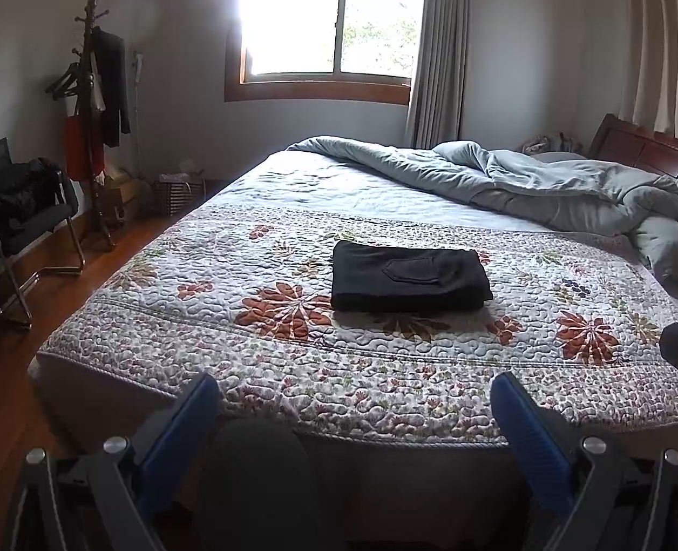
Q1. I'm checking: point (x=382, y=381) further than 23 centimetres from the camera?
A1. Yes.

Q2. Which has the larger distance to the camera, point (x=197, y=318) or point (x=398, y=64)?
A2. Point (x=398, y=64).

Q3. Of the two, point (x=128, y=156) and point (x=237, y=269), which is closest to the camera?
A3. Point (x=237, y=269).

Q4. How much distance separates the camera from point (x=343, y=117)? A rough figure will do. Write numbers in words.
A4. Two hundred twenty-one centimetres.

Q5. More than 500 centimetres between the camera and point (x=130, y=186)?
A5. No.

